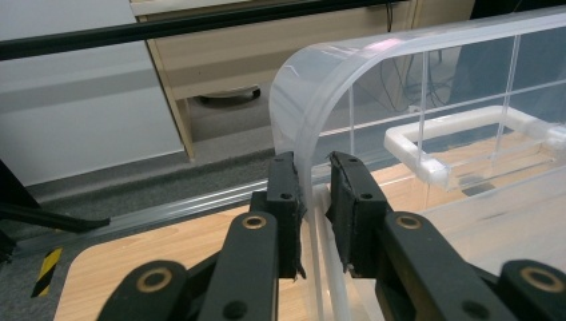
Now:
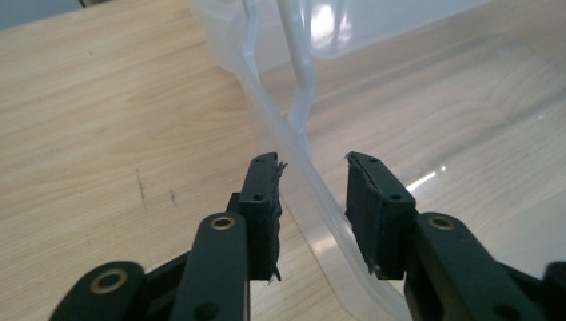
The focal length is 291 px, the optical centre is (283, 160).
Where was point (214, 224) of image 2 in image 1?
on the gripper
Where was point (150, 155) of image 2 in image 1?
out of view
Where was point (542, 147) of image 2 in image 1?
out of view
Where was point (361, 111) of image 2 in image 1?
out of view
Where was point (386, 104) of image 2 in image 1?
out of view
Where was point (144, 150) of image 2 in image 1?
out of view
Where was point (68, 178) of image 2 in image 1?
out of view
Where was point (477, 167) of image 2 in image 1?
out of view
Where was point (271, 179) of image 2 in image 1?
on the gripper
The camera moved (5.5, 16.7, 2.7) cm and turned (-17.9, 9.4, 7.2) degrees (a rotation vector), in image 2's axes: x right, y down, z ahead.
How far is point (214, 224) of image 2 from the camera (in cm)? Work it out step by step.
Match in image 1: it moves with the camera, so can't triangulate
Estimated depth ≈ 7.2 cm
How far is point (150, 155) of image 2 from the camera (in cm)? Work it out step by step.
Match in image 1: out of view, so can't triangulate
Estimated depth ≈ 24.2 cm
